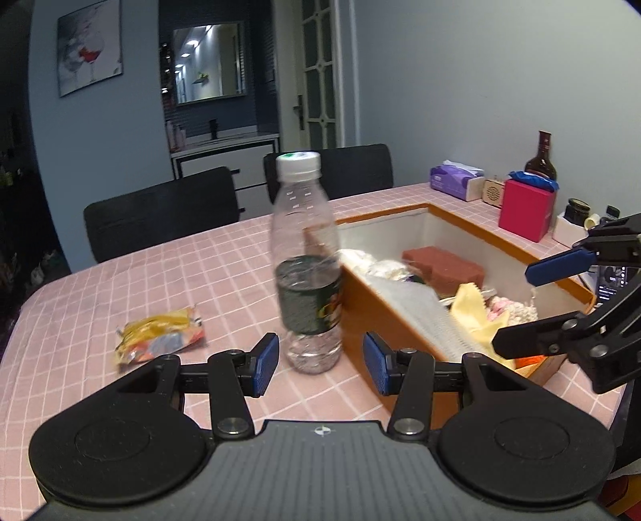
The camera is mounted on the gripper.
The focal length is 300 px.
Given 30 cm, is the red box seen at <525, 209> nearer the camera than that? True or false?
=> false
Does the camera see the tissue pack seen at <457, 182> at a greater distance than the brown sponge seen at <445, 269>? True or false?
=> true
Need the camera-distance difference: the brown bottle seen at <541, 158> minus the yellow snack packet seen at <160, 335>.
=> 24 cm
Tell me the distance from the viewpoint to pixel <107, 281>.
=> 51 cm
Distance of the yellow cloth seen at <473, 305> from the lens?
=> 30 cm
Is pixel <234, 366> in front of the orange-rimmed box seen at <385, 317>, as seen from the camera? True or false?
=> true
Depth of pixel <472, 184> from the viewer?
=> 79 cm
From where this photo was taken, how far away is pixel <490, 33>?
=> 57 cm
